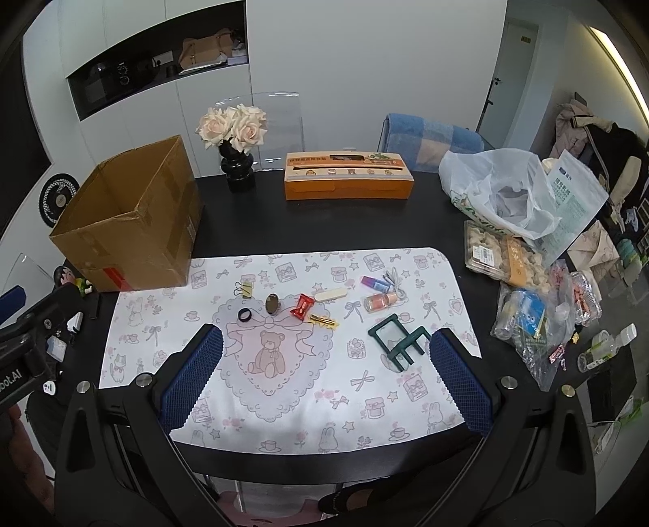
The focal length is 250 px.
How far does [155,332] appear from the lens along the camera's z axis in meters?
0.408

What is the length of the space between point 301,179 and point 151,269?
401 millimetres

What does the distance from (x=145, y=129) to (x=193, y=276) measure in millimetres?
1295

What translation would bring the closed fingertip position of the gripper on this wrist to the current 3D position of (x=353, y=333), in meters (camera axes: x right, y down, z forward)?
(0.050, 0.101, 0.304)

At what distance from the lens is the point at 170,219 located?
415 mm

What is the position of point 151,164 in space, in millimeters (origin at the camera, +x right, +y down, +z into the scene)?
(-440, -233, 490)

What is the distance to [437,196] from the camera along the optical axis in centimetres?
68.2

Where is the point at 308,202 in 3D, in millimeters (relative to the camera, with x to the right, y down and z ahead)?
(-43, -142, 640)

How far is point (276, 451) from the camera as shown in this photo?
302 millimetres

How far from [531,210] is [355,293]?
525mm

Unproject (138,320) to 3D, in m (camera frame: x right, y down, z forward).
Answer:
(-0.401, 0.137, 0.418)

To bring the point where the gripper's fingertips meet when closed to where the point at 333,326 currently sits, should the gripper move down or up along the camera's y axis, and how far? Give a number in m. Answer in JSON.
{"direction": "down", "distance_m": 0.088}

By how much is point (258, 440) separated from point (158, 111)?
1.597m

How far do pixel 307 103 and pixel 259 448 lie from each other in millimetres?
1447

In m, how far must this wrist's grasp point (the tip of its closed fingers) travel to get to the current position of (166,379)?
0.084

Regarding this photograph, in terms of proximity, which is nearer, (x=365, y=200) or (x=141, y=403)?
(x=141, y=403)

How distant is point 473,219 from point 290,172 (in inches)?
19.94

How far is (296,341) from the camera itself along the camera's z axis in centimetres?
42.2

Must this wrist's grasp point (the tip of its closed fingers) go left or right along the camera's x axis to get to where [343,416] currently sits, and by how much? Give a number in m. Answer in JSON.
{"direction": "right", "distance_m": 0.028}

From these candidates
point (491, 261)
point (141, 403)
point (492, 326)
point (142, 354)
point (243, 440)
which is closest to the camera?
point (141, 403)

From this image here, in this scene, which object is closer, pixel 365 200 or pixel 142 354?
pixel 142 354

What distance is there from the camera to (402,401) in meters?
0.356

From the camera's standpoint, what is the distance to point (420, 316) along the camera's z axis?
0.454m

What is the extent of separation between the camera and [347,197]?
0.646 metres

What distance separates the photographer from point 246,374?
0.379m

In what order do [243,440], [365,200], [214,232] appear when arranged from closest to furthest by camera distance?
[243,440], [214,232], [365,200]

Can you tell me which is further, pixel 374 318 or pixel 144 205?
pixel 374 318
